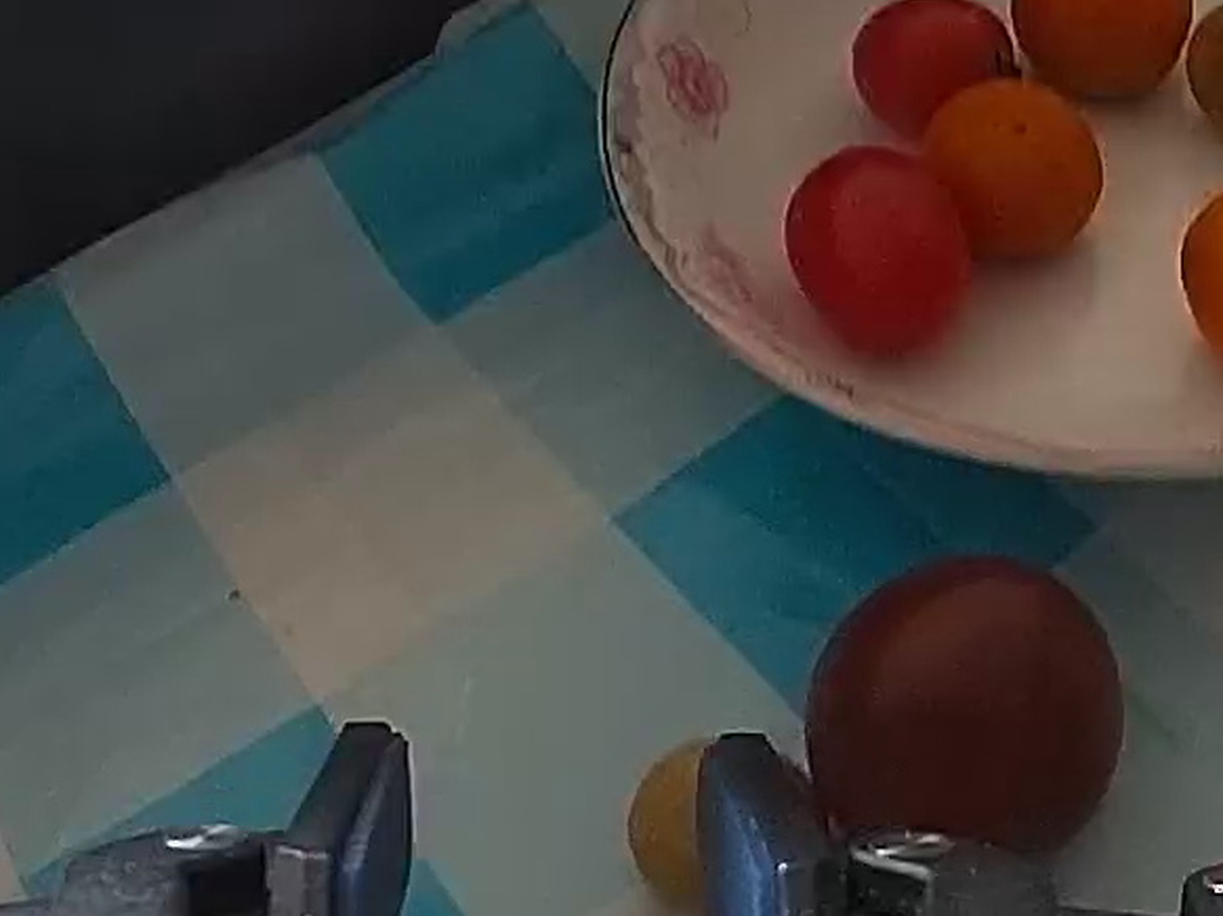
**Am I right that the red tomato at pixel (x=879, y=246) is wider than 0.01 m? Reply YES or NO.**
YES.

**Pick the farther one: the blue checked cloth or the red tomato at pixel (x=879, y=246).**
The blue checked cloth.

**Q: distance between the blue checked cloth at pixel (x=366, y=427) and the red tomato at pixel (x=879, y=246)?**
Approximately 0.093 m.

